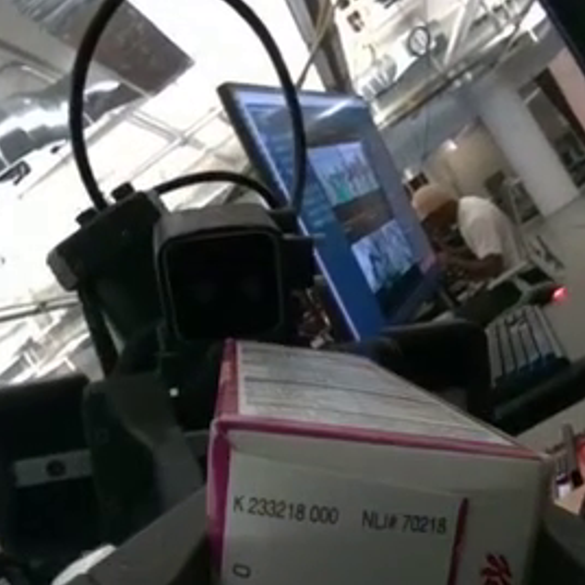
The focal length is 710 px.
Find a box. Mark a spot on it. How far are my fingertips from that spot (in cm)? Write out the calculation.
Where the fingertips would meet: at (364, 514), depth ~ 11.0 cm
Box: at (376, 496), depth ~ 7.9 cm
Forward = object depth - fingertip depth = 7.9 - 11.0 = -3.1 cm
Right of the fingertips ~ -0.1 cm
Down from the fingertips ~ -0.7 cm
Straight-line distance = sqrt(forward**2 + right**2 + down**2) = sqrt((-3.1)**2 + (-0.1)**2 + (-0.7)**2) = 3.2 cm
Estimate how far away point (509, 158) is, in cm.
511.4
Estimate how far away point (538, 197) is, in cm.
513.4
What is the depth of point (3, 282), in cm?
488.7
